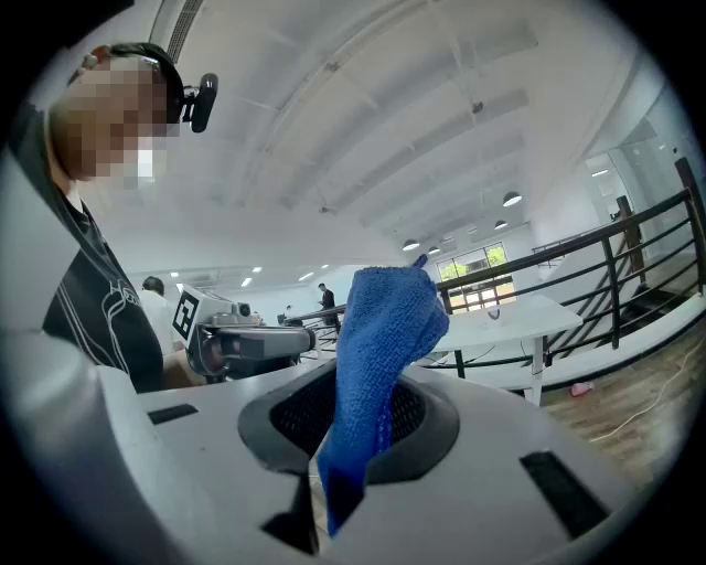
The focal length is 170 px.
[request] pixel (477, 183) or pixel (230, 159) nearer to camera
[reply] pixel (230, 159)
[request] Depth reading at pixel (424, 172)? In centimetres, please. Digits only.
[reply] 392
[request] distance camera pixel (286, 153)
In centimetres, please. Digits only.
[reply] 245
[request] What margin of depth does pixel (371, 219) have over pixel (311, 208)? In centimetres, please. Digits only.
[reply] 136
